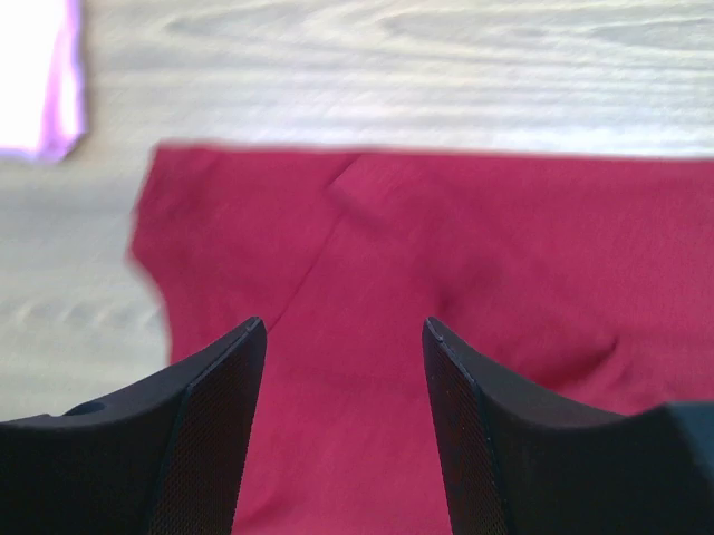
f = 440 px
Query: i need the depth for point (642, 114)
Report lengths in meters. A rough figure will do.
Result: About 0.24 meters
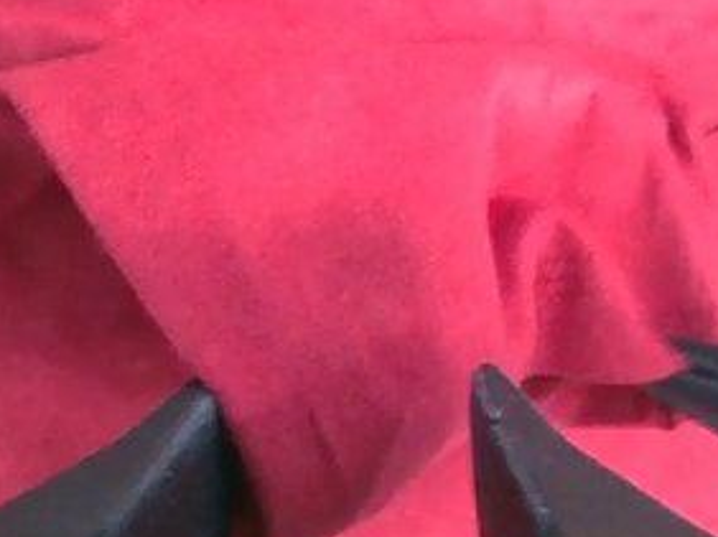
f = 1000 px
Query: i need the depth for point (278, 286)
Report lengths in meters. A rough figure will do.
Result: About 0.16 meters
